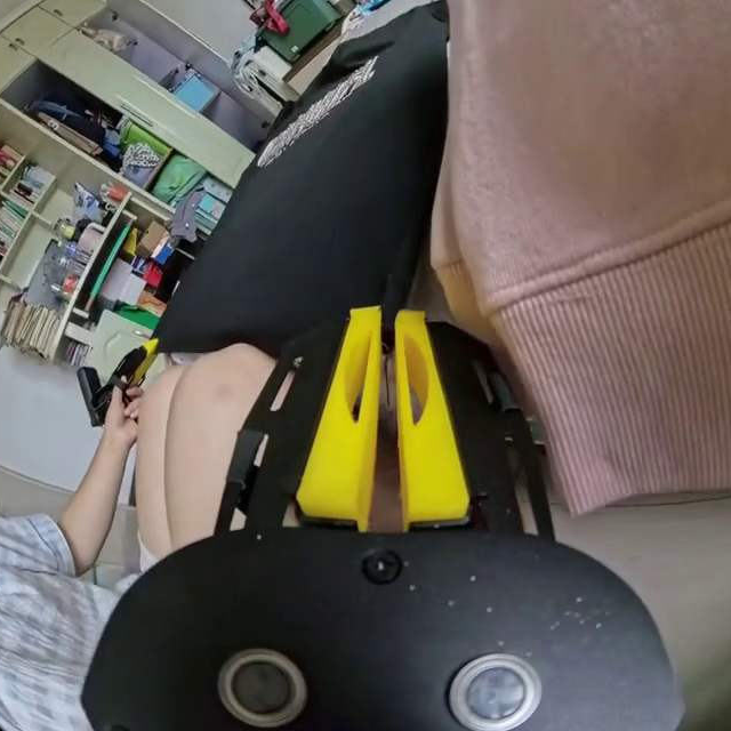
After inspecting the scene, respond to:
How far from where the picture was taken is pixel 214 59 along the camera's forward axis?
5.217ft

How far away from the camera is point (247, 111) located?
85.29 inches

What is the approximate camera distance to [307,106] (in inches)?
19.94

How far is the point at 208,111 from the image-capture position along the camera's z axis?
6.536ft

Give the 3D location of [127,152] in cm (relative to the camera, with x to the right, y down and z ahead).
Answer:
(-169.6, -137.8, 154.9)

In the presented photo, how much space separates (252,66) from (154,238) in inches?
51.44

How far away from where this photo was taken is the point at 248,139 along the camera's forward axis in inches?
91.28

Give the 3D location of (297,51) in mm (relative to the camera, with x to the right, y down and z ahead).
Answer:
(-481, -1937, 1380)

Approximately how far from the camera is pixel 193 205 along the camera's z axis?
1512mm

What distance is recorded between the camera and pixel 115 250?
1637mm

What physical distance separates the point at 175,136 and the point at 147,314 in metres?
1.32

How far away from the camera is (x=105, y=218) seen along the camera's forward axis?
163.0cm

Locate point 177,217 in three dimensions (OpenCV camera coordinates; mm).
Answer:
(-1089, -797, 1528)

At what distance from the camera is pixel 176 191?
74.26 inches
